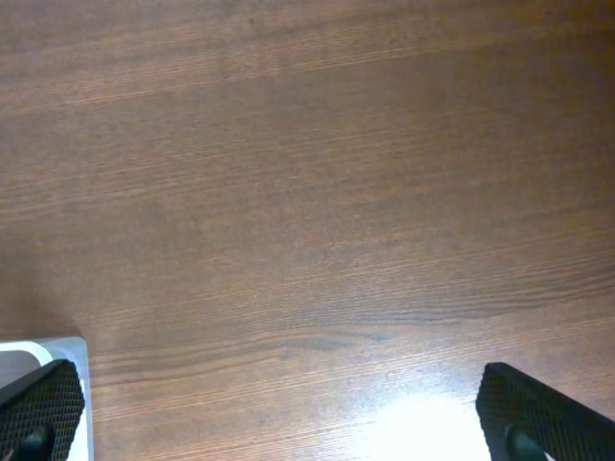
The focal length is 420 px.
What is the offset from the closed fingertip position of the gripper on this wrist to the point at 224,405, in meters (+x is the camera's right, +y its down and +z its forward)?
(-0.070, 0.128, 0.286)

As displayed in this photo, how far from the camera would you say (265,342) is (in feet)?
1.28

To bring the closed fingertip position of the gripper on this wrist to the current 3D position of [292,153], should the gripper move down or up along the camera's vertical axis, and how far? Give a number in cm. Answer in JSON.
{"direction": "up", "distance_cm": 11.2}

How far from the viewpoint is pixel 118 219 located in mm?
384

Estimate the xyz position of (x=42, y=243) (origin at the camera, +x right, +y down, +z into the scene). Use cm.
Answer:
(-25.0, 1.3, 37.2)

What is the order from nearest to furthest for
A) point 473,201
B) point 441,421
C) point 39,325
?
point 39,325 → point 441,421 → point 473,201

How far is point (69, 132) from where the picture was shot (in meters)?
0.39

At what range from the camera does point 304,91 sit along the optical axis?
423 mm

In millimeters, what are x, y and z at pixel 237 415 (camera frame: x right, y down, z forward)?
(-65, 172, 381)

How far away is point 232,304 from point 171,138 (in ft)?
0.56

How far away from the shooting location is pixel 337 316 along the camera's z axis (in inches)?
15.90

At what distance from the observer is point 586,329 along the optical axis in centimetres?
43.9

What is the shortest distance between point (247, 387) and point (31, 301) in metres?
0.22

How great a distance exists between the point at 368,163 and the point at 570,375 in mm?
292

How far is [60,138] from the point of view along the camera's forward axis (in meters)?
0.38

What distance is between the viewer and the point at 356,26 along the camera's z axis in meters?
0.44

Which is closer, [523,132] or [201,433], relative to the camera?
[201,433]

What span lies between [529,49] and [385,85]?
0.551 ft

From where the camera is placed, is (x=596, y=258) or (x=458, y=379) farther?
(x=596, y=258)

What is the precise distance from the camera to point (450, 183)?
1.425 ft

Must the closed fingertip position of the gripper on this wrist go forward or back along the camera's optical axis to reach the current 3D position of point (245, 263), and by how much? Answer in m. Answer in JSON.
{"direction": "forward", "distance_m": 0.302}

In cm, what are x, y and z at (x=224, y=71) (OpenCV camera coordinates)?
(-8.4, -16.1, 41.3)

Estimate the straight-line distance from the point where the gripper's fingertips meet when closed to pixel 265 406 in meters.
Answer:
0.32

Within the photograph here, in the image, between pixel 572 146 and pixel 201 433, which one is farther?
pixel 572 146

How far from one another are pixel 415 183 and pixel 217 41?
248 mm

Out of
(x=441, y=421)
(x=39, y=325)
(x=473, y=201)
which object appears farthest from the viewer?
(x=473, y=201)

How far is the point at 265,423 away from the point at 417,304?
7.22 inches
